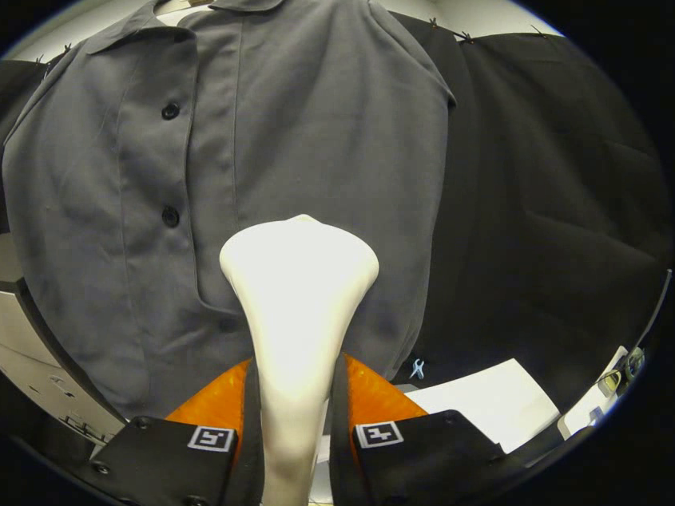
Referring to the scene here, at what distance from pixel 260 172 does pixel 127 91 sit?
0.159m

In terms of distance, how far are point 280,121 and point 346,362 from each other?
190 mm

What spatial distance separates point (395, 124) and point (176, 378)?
0.339 metres

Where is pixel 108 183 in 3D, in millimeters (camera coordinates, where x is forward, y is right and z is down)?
(148, -188, -68)

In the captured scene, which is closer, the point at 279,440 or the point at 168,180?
the point at 279,440

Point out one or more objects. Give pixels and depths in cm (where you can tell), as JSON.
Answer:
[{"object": "garment steamer", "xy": [297, 307], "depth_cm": 13.4}, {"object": "table", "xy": [488, 401], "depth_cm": 45.6}, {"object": "drawer cabinet", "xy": [9, 330]}, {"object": "button-front shirt", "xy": [273, 164], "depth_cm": 17.9}]

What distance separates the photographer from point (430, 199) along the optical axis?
0.181 metres

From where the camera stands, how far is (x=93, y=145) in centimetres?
13.1

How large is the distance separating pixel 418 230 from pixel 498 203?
3.083 ft

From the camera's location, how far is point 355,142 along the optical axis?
18.5 centimetres

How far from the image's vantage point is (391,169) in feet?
0.606

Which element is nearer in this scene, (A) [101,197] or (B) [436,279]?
(A) [101,197]

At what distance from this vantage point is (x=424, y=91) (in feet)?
0.521

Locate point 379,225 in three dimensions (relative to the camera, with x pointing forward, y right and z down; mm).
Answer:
(197, 33, -24)

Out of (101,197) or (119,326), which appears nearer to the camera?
(101,197)

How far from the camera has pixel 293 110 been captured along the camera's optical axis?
0.170 metres

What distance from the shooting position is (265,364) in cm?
11.6

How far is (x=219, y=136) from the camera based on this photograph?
0.534ft
